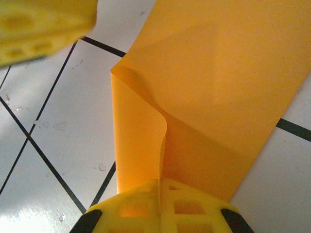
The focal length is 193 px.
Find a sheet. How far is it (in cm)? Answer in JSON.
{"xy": [218, 82], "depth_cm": 9.4}
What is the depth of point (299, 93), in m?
0.077
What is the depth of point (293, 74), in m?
0.079
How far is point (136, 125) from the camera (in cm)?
11.2
